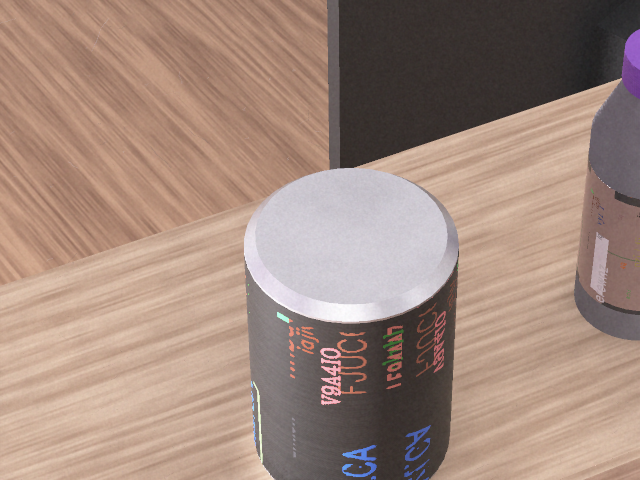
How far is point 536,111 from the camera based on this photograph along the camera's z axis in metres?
0.931

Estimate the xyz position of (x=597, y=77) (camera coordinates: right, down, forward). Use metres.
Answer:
(0.182, -0.107, 1.388)

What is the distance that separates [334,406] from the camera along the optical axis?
0.733 meters

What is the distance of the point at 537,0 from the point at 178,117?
1.661ft

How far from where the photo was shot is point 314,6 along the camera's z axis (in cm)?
182.0

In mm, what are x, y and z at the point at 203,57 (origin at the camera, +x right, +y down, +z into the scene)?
(-98, -153, 1774)

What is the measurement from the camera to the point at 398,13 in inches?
45.61

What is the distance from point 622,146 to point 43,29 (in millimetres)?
1096

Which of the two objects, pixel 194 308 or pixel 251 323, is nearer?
pixel 251 323

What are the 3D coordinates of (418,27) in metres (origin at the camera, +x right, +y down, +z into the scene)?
(0.055, -0.119, 1.183)

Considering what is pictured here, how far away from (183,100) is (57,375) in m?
0.925

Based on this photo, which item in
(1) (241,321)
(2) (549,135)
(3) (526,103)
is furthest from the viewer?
(3) (526,103)

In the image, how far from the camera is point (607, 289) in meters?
0.821

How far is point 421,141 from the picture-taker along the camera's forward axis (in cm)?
125.1

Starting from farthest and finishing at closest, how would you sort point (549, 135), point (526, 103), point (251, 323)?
point (526, 103)
point (549, 135)
point (251, 323)

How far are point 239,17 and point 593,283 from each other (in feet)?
3.352

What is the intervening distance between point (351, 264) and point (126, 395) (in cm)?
14.5

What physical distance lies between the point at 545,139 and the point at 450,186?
0.051 m

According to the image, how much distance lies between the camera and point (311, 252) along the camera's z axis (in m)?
0.718

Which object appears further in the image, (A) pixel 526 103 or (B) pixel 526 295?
(A) pixel 526 103

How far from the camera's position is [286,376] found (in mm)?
733

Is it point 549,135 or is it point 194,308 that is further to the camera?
point 549,135

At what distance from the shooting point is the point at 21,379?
2.707ft
